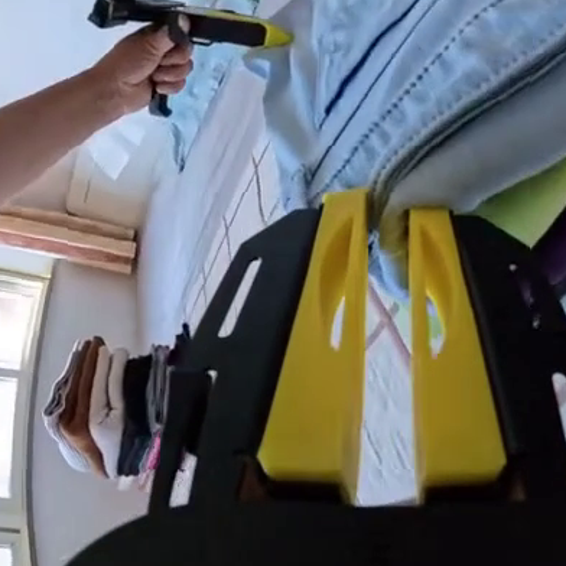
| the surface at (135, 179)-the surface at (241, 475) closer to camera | the surface at (241, 475) |
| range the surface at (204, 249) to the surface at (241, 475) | 121.1 cm |
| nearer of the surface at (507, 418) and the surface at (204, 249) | the surface at (507, 418) |
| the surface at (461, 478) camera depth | 5.7 cm |
